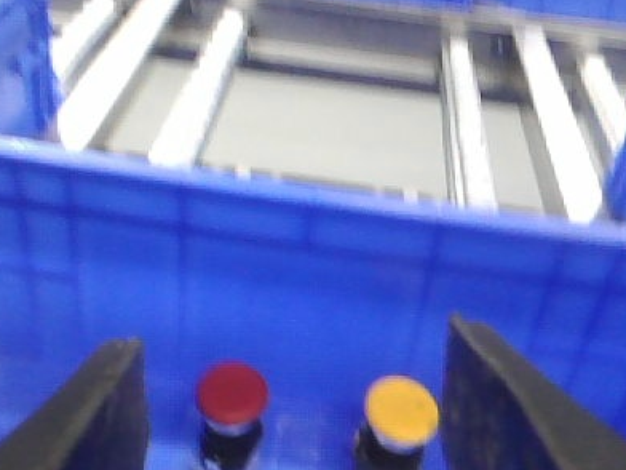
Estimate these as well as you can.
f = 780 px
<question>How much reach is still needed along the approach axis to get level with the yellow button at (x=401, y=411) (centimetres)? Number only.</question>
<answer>24.8</answer>
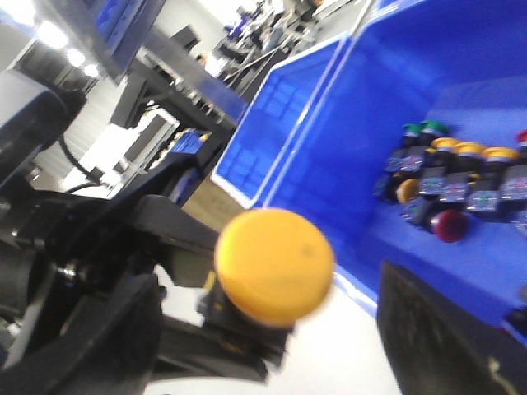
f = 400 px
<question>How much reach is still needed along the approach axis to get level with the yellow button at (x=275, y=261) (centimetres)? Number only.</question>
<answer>1.0</answer>
